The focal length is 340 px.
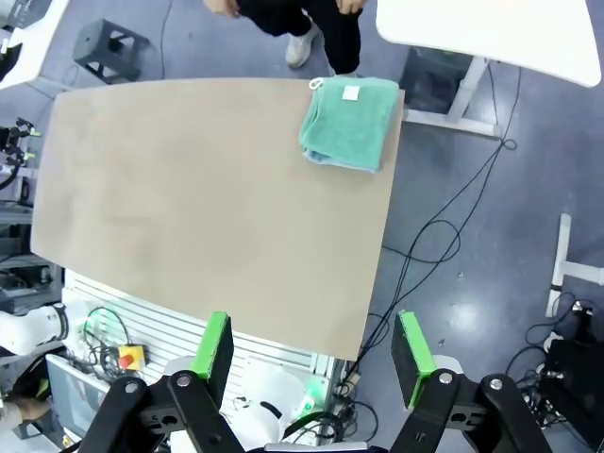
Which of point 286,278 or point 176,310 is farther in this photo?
point 176,310

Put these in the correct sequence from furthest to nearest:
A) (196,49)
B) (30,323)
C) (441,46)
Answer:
(196,49) → (30,323) → (441,46)

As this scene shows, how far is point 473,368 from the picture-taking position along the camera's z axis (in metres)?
1.438

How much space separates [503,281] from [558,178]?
0.583 m

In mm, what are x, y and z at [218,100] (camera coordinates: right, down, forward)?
(-211, -332, 786)

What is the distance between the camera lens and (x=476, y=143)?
1.432 metres

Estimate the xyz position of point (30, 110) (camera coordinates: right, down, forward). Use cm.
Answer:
(-252.5, -114.5, 227.6)

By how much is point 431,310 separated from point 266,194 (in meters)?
1.097

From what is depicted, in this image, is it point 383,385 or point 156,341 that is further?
point 383,385

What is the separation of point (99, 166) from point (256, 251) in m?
0.575

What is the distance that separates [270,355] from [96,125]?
872 mm

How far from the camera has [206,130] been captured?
2.600 ft

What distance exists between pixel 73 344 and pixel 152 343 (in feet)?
1.125

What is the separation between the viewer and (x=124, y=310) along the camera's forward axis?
1029 mm

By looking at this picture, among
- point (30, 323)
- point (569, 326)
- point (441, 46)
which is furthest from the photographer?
point (569, 326)

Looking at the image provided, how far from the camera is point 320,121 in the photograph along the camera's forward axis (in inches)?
27.05

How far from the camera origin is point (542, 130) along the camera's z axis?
1.338 meters

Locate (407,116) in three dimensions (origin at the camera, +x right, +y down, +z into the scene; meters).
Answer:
(0.483, -0.552, 1.484)

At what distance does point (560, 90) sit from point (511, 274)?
3.299 ft

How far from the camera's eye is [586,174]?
4.182 ft

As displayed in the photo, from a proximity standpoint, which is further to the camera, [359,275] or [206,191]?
[206,191]

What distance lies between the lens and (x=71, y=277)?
3.624 feet

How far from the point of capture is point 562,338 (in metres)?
1.254
